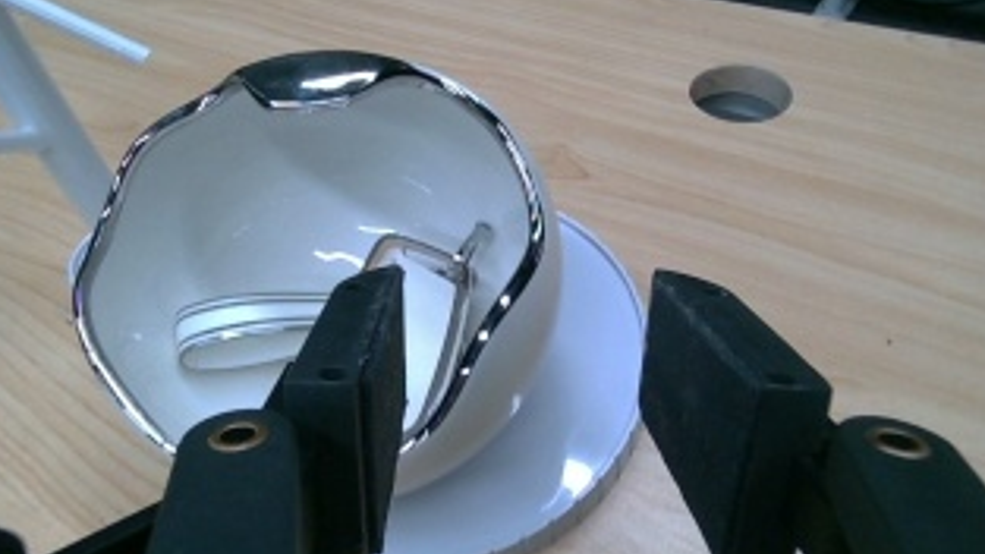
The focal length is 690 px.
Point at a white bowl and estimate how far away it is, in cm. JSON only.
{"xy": [341, 168], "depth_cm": 23.5}
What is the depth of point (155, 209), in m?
0.212
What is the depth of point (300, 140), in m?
0.225
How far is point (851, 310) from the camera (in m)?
0.260
